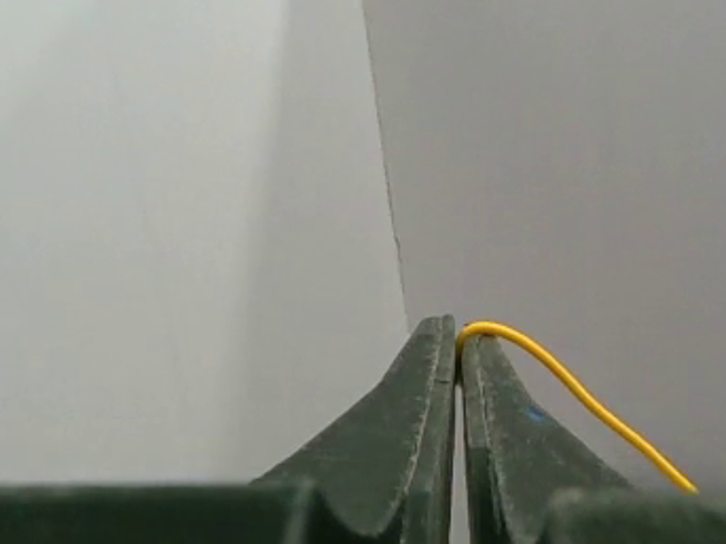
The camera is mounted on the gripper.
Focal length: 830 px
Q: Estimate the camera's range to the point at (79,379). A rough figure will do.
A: 0.48 m
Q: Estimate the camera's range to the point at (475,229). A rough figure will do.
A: 0.73 m
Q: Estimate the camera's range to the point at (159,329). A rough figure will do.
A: 0.53 m
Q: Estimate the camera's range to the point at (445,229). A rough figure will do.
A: 0.74 m
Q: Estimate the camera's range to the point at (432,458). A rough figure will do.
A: 0.09 m
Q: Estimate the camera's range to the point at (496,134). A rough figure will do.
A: 0.69 m
